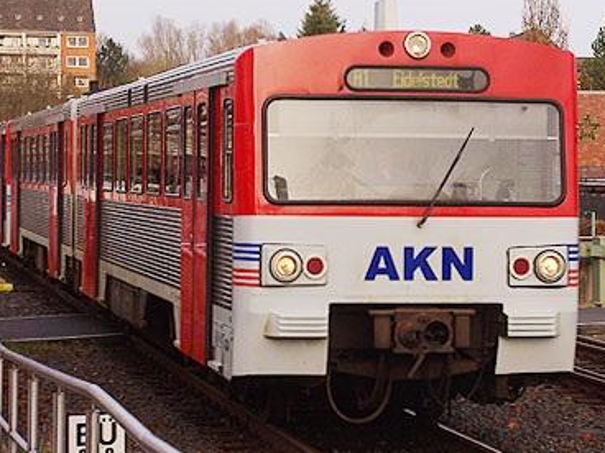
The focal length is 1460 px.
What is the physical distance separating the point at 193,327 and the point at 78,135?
7745 millimetres

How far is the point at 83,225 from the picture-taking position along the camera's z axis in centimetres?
1831

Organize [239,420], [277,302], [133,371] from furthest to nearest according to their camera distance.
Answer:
[133,371] → [239,420] → [277,302]

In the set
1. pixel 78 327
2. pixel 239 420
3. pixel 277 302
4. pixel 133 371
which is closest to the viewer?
pixel 277 302

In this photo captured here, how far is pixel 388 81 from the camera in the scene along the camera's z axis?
10.5m

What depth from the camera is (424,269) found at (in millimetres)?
10364

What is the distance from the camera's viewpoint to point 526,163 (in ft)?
35.1

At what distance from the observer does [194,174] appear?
11771 millimetres

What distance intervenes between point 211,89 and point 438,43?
1.84 metres

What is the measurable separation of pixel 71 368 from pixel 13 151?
12683 millimetres

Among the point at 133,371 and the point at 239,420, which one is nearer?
the point at 239,420

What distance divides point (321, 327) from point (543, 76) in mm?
2529

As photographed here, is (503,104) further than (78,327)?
No

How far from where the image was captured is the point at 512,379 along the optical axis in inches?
434

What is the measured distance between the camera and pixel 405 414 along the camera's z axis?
498 inches

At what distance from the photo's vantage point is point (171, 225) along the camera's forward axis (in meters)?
12.7

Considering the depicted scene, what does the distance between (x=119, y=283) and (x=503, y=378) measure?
627 cm

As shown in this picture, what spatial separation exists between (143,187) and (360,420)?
4.19 metres

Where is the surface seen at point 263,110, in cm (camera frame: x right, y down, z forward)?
(-27, -82, 1031)

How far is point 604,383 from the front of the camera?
14355mm

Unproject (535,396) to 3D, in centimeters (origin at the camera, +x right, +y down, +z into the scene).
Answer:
(223, 163, 1411)

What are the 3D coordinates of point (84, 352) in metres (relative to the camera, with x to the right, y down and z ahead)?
(-2.55, 1.47, 17.11)

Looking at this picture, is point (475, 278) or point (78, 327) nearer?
point (475, 278)
